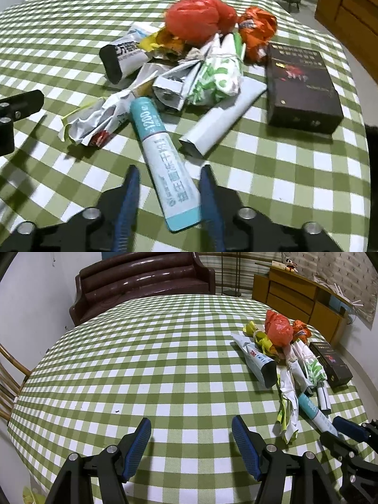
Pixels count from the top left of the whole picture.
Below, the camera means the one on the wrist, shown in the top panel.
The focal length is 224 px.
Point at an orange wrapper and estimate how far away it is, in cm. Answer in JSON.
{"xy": [258, 28], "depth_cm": 18.2}
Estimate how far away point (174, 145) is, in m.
0.14
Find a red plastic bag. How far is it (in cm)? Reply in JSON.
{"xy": [195, 17], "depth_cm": 17.8}
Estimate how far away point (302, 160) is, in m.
0.12
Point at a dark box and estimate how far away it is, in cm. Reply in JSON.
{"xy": [299, 86], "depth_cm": 13.9}
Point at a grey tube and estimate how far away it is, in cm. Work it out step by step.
Position in the image: (224, 115)
Endpoints: (215, 106), (233, 125)
Apparent span = √((233 − 215)² + (125 − 106)²) = 26 px
True span ≈ 1.8 cm
Depth = focal length × true span ÷ apparent span = 224 × 1.8 ÷ 26 = 15.5 cm
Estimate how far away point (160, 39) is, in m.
0.20
